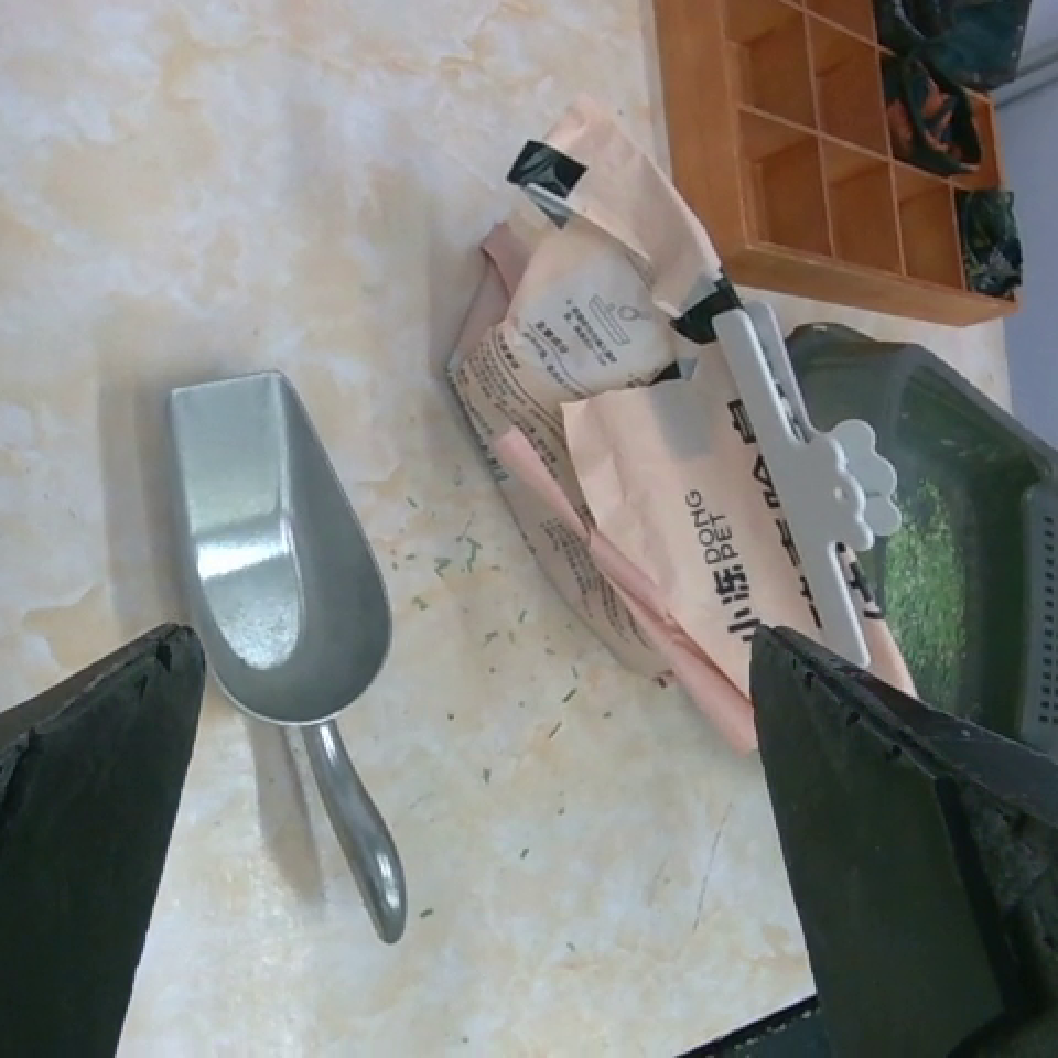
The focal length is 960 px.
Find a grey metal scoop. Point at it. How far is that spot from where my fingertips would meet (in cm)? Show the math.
Where the fingertips would meet: pixel (474, 653), depth ≈ 14.9 cm
Grey metal scoop: pixel (285, 589), depth ≈ 40.8 cm
Ahead = object depth - fingertip depth = 40.8 - 14.9 = 25.9 cm
Right of the fingertips ≈ -8.1 cm
Down from the fingertips ≈ 0.7 cm
Total distance = √(ahead² + right² + down²) = √(25.9² + (-8.1)² + 0.7²) = 27.1 cm
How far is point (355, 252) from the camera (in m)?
0.448
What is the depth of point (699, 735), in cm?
54.9
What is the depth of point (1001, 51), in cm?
70.7
